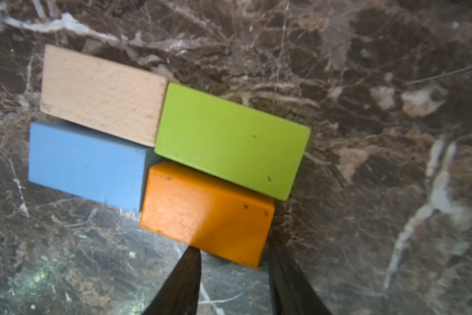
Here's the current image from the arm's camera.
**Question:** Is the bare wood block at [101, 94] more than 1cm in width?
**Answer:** Yes.

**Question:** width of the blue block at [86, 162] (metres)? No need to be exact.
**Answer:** About 0.03m.

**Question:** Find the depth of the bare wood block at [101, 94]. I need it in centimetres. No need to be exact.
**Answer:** About 8cm.

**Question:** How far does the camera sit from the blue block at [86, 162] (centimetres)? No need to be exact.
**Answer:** About 9cm.

